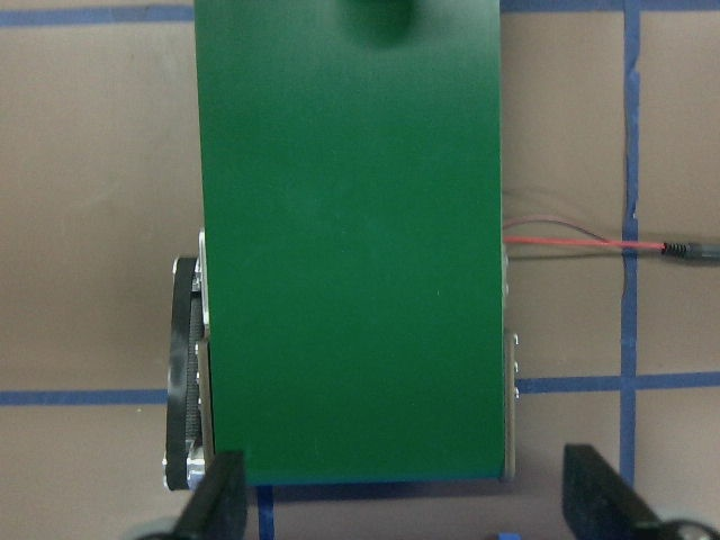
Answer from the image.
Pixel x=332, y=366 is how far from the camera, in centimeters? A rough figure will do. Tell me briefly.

Estimated at 27cm.

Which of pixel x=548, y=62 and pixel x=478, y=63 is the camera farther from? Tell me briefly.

I think pixel x=548, y=62.

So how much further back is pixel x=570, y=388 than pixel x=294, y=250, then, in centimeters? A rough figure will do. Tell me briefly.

It's 8cm farther away.

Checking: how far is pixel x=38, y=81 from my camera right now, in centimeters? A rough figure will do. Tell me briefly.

I'd say 33cm.

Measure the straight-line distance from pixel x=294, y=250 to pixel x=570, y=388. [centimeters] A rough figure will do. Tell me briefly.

21cm

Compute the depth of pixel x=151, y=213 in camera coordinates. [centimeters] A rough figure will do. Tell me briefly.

Pixel x=151, y=213 sits about 33cm away.

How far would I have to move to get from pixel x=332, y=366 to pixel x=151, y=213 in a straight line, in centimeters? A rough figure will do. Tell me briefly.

That's roughly 16cm.

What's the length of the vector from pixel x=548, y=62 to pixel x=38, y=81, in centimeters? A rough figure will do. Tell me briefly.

I'd say 32cm.

